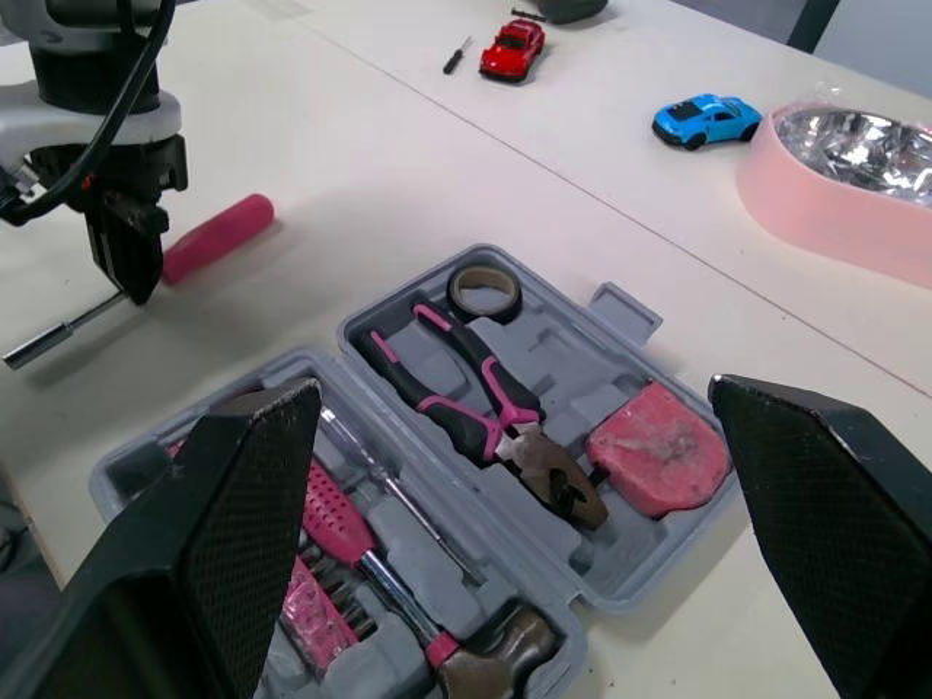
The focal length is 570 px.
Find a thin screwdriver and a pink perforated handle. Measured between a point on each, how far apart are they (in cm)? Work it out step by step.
Thin screwdriver: pixel (457, 54), depth ≈ 54.1 cm
Pink perforated handle: pixel (335, 523), depth ≈ 24.2 cm
Offset in the image plane ≈ 36.2 cm
Depth offset = 54.1 - 24.2 = 29.9 cm
Total distance = sqrt(offset in the image plane^2 + depth offset^2) = sqrt(36.2^2 + 29.9^2) = 47.0 cm
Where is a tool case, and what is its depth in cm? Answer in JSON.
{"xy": [580, 357], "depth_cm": 31.1}
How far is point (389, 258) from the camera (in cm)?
36.7
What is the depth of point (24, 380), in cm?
30.0
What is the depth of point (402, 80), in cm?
51.9
